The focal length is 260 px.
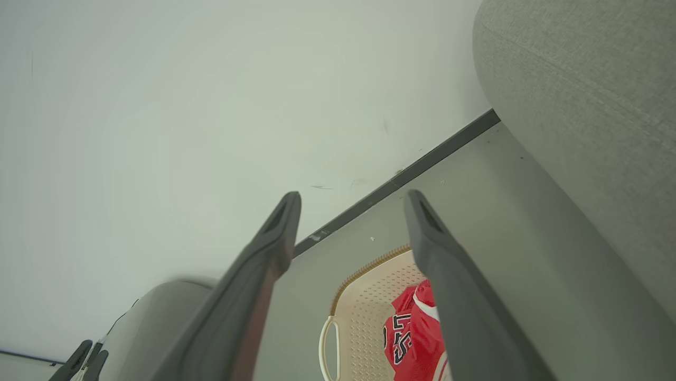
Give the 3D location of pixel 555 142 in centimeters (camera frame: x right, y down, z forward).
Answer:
(19.7, -4.4, 23.5)

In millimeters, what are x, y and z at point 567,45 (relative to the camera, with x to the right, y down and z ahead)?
(174, -110, 192)

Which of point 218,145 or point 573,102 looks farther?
point 218,145

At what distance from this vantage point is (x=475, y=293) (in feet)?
0.210

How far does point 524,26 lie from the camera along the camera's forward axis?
236 millimetres

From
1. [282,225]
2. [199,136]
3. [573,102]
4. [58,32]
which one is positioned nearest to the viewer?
[282,225]

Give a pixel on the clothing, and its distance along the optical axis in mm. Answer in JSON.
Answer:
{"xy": [414, 338], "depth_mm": 432}

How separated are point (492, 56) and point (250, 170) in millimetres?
568

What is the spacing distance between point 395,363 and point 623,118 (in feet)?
1.522

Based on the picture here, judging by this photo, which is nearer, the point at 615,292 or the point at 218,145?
the point at 615,292

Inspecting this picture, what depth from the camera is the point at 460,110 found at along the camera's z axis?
58.0 cm

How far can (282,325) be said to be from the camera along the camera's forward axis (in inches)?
33.15

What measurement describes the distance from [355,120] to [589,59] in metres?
0.437

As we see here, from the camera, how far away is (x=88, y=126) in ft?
1.822

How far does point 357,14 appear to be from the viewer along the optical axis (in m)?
0.435

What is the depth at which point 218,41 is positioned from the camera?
0.453 meters

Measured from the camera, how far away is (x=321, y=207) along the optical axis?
0.798 meters

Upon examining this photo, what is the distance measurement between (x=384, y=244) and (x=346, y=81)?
0.410 meters
